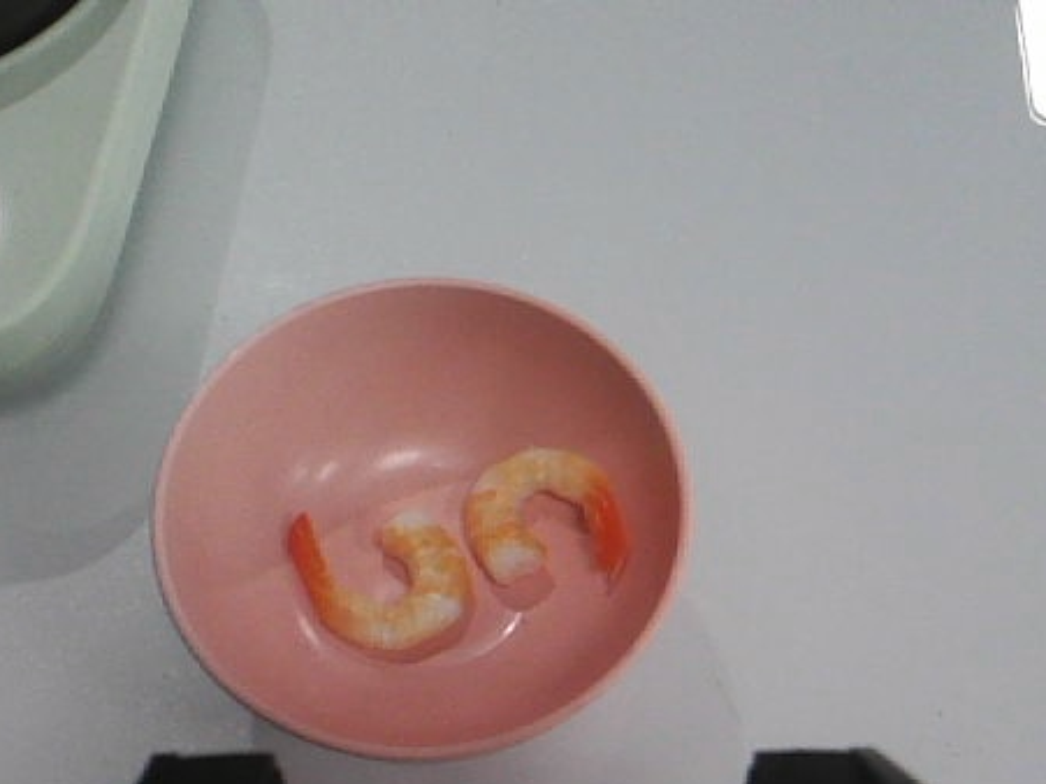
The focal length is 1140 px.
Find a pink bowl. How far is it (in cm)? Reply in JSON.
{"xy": [381, 395], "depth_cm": 33.1}
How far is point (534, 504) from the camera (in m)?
0.33
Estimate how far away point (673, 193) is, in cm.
40.1
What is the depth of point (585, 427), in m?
0.32
